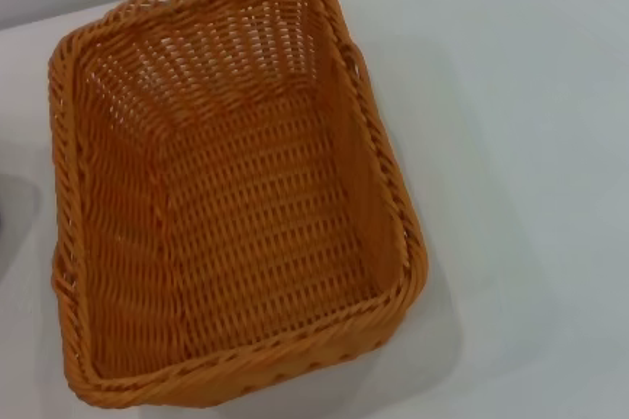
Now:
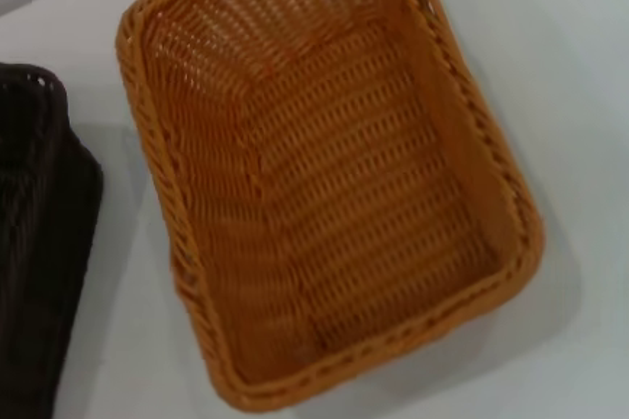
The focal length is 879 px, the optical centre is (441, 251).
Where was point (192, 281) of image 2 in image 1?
[70, 279]
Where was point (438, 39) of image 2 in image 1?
[358, 96]
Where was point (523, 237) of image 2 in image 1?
[407, 269]
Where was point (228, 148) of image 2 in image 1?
[138, 179]
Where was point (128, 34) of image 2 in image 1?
[63, 56]
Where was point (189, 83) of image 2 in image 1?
[112, 114]
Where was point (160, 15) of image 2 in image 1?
[98, 45]
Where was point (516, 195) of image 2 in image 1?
[407, 233]
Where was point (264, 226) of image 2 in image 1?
[158, 255]
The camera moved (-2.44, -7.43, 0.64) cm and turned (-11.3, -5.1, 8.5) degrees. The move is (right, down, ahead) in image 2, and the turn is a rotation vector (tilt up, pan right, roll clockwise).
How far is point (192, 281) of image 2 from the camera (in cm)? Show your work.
Same point in image 1: (70, 279)
Lens distortion: small
With the camera's turn undone = (70, 279) rotated by (11.3, 5.1, -8.5) degrees = (152, 155)
Disparity in y = 155 - 281 = -126 px
Pixels from centre = 155 - 251 = -96 px
Depth = (focal length * move down - pixels from centre * move ahead) / disparity = (879 * (-7.43) - (-96) * 0.64) / (-126) = (-6530.97 - (-61.44)) / (-126) = -6469.53 / (-126) = 51.3 cm
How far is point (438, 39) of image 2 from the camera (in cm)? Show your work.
Same point in image 1: (358, 96)
Lens distortion: small
With the camera's turn undone = (358, 96) rotated by (11.3, 5.1, -8.5) degrees = (398, -81)
Disparity in y = -81 - 39 = -120 px
Pixels from centre = -81 - 251 = -332 px
Depth = (focal length * move down - pixels from centre * move ahead) / disparity = (879 * (-7.43) - (-332) * 0.64) / (-120) = (-6530.97 - (-212.48)) / (-120) = -6318.49 / (-120) = 52.7 cm
